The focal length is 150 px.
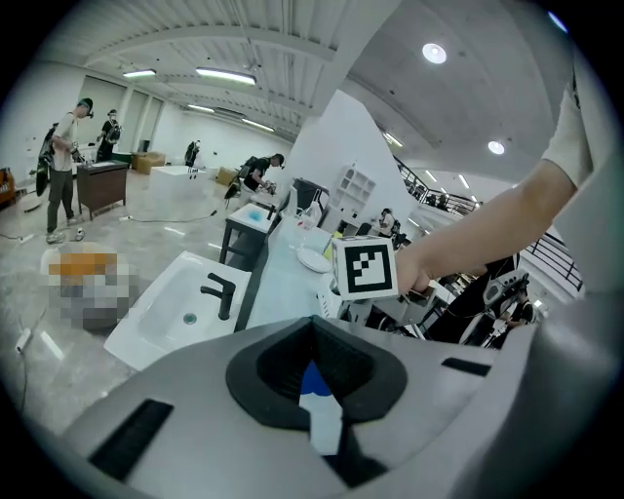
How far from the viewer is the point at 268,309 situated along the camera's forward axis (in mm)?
329

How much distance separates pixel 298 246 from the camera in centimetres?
69.4

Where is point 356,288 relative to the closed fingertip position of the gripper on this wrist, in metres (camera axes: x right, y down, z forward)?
(0.045, -0.005, 0.046)

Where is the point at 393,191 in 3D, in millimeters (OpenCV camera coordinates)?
(2530, -1641, 3902)

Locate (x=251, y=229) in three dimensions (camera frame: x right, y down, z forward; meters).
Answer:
(-0.568, -0.158, 1.355)

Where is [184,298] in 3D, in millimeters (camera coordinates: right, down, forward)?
(-589, 251, 542)

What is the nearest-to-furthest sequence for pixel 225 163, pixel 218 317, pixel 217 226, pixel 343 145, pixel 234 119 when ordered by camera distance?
pixel 218 317, pixel 217 226, pixel 343 145, pixel 234 119, pixel 225 163

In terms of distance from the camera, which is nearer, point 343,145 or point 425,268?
point 425,268

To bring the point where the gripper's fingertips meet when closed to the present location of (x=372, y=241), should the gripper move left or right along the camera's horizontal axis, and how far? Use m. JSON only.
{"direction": "right", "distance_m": 0.068}

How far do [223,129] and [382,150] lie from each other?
19.012ft

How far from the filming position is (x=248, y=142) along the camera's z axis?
15.542 ft

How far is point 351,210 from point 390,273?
13.112 feet

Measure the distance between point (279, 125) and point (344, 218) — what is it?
370.5cm

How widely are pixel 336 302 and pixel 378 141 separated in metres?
4.50

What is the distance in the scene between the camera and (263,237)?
141.2 cm

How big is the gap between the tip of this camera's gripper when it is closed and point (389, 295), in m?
0.09

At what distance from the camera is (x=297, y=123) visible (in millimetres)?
3608

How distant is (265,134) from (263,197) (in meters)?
4.15

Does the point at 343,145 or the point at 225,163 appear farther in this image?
the point at 225,163

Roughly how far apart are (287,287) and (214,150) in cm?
690.3

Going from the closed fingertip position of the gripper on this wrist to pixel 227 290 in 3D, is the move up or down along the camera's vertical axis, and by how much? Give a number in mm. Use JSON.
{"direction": "down", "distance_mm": 99}

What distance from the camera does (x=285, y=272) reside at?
0.49 metres

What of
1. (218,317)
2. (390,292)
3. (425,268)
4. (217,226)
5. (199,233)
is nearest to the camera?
(390,292)

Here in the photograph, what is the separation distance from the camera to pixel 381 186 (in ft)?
12.39

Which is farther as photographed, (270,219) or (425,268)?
(270,219)

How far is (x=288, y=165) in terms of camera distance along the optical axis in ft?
8.72

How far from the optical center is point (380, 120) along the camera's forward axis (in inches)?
214.25
